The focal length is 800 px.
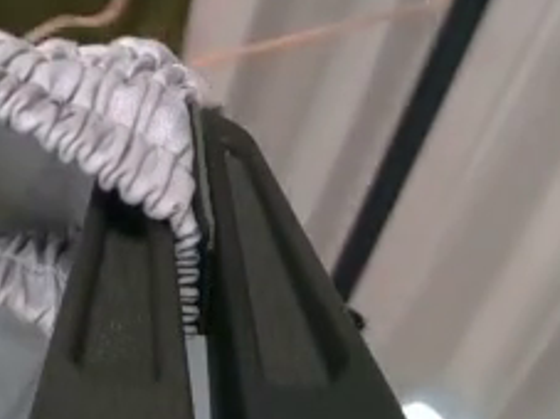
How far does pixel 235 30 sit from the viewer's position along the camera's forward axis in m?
1.200

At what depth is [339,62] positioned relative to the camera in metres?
1.216

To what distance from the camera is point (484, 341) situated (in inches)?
58.95

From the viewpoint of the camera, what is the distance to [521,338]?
1461mm

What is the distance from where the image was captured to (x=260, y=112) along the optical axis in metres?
1.258

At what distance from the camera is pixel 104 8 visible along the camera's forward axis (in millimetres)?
605

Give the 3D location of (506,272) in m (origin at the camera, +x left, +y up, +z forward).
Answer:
(-0.356, -0.098, 1.416)

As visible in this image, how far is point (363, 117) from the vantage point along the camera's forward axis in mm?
1267

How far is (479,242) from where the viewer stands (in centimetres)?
139.1

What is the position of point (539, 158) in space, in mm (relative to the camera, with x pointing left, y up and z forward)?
(-374, 79, 1297)

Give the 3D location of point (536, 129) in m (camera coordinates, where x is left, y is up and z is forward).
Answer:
(-0.364, 0.121, 1.270)

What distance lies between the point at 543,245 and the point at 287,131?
439 mm

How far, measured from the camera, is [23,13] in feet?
1.800
